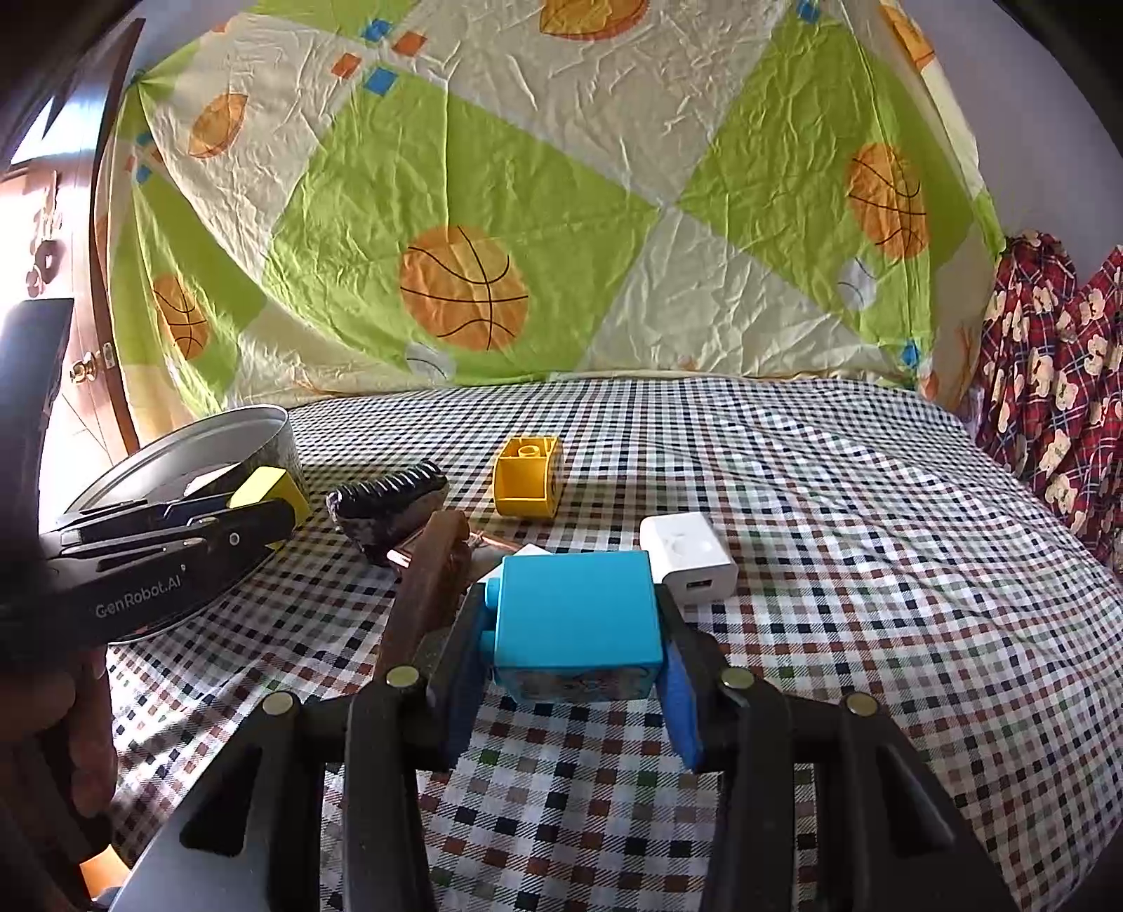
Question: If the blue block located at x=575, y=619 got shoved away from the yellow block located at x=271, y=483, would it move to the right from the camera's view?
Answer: yes

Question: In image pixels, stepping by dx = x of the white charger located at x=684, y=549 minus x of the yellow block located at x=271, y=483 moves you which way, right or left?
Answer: right

